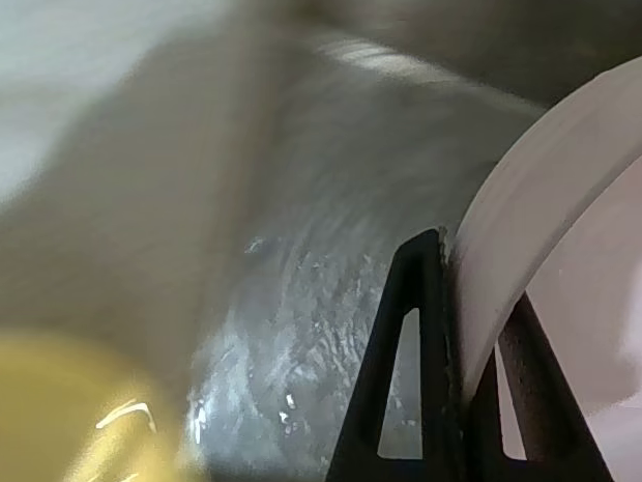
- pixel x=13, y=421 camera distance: 27.1 cm.
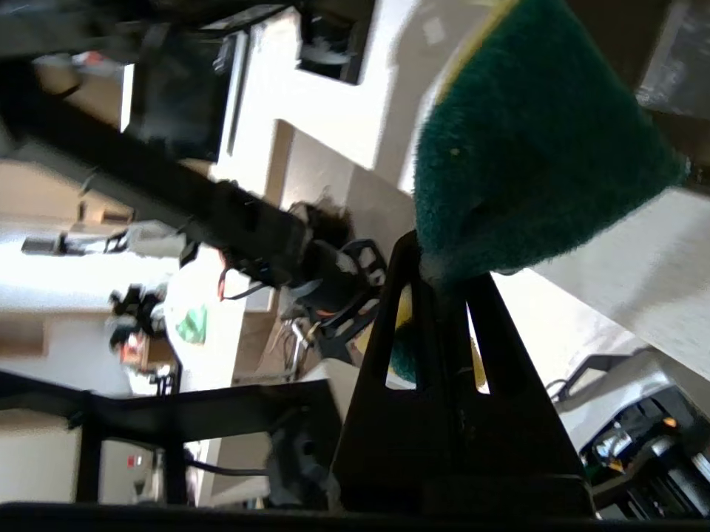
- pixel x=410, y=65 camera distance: 60.2 cm.
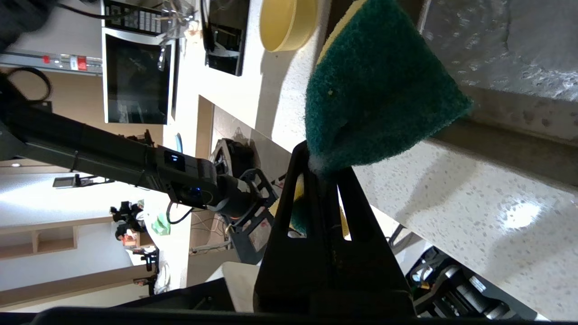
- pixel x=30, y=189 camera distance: 266.8 cm.
